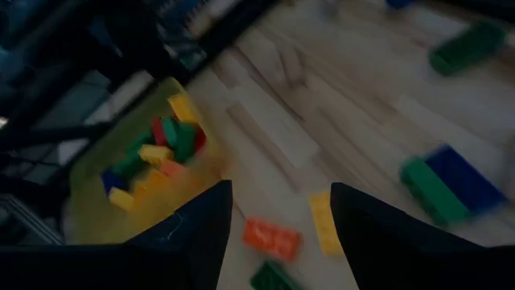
- Sliding the yellow brick seen at column 179, row 101 away from the yellow block seen at column 319, row 200? Push it right or left, as the camera sees it?
(A) left
(B) right
- (A) left
- Seen from the camera, does reaching the green brick seen at column 442, row 205 from its right put the hand between the yellow brick seen at column 179, row 101 and the green brick seen at column 442, row 205?
(A) yes
(B) no
- (B) no
- If the gripper shifted slightly right, as seen from its camera, would its distance to the green brick seen at column 442, row 205 become smaller or larger?
(A) smaller
(B) larger
- (A) smaller
- To stretch a string straight from the camera to one object, which needs the shorter string, the yellow block seen at column 319, row 200 or the yellow brick seen at column 179, row 101?
(A) the yellow block
(B) the yellow brick
- (A) the yellow block
- To make the yellow block seen at column 319, row 200 bump the small blue block seen at column 111, row 181 by a sideways shove, should the shove go leftward or rightward, as the camera sees it?
(A) rightward
(B) leftward
- (B) leftward
